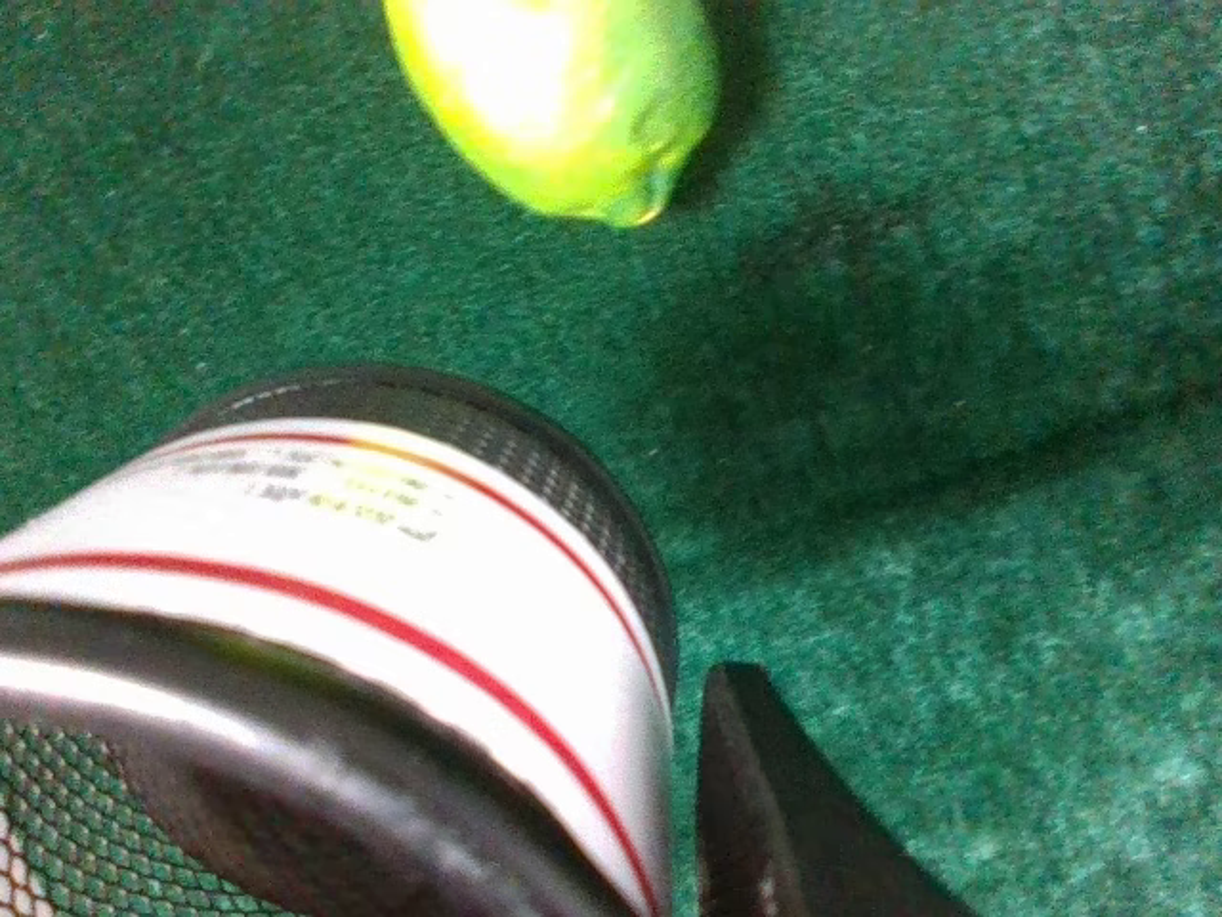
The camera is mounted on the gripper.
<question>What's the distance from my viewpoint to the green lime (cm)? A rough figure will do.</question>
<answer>Roughly 24 cm.</answer>
